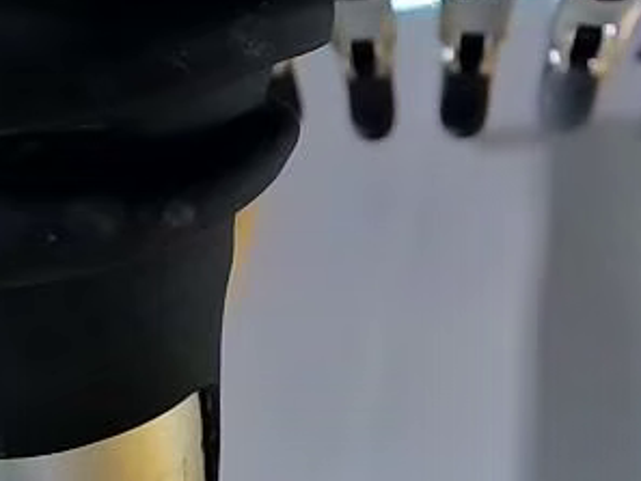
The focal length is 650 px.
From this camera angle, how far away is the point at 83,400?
0.08 meters

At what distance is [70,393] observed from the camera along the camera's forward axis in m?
0.08

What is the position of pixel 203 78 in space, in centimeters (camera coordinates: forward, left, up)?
(6.1, 1.0, 1.5)

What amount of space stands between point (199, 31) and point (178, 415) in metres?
0.05

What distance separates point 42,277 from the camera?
0.06 metres

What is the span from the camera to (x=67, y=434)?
8.2 centimetres

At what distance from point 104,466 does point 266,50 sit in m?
0.06

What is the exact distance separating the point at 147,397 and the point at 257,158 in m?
0.03

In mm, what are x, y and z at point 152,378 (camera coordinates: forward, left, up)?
(81, 19, -16)

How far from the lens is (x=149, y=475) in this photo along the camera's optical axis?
3.48 inches

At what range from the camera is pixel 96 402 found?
80mm

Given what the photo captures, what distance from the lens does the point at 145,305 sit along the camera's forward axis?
0.07 meters

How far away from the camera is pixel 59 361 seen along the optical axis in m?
0.07

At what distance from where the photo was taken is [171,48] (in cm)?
5.8

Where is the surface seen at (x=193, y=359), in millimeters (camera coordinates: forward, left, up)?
(83, 15, -14)
